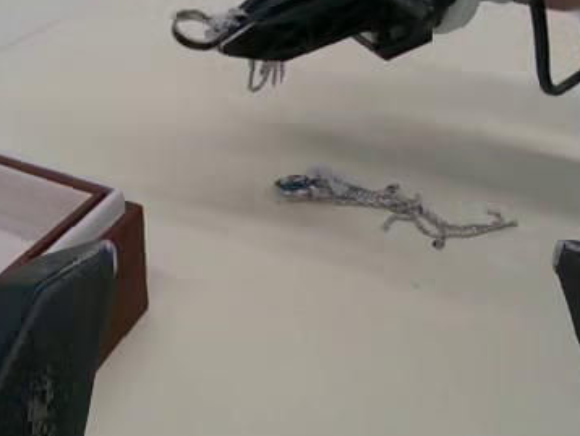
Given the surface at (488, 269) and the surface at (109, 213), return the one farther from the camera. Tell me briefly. The surface at (488, 269), I'd say.
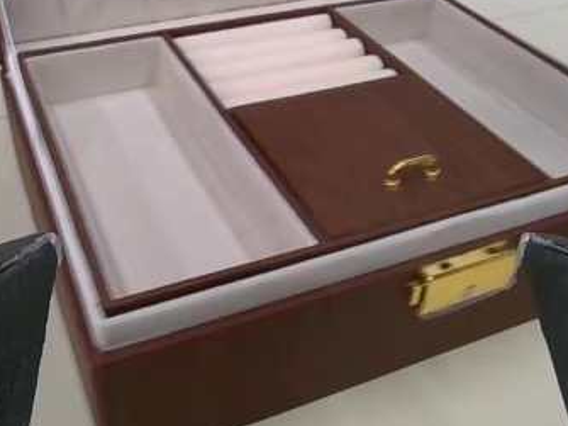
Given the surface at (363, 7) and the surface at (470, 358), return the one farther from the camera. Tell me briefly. The surface at (363, 7), I'd say.
